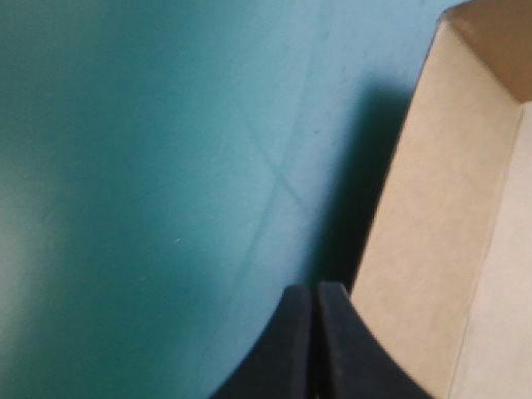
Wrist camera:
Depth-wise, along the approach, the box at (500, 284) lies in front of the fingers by 16.3 centimeters.
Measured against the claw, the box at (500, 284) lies right.
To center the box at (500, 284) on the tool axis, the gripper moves 11.4 centimeters to the right and 9.0 centimeters down.
